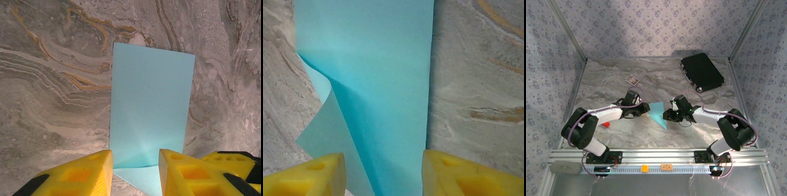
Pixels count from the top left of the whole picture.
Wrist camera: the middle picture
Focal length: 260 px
Question for the scene: gripper goes 9 centimetres ahead in its facing direction — is the paper near 367,40 still beyond it?
Answer: No
To get the tool pointing straight at the paper near 367,40, which way do I go and by how much? No need to be exact. Use a full sentence.
Answer: Depth aside, aligning with the paper near 367,40 needs a move of 1 centimetre left and 3 centimetres up.
